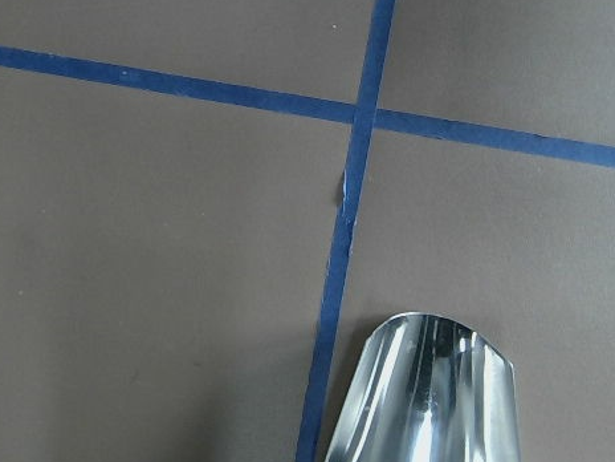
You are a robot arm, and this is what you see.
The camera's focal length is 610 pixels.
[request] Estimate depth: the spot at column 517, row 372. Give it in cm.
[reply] 31.7
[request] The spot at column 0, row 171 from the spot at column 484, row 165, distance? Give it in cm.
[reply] 24.4
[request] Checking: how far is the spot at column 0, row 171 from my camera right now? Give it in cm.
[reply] 30.4
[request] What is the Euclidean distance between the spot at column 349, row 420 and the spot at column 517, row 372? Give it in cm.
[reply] 9.0
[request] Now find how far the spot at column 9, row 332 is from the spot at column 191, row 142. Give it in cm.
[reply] 13.5
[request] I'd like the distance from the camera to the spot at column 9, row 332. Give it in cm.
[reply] 30.9
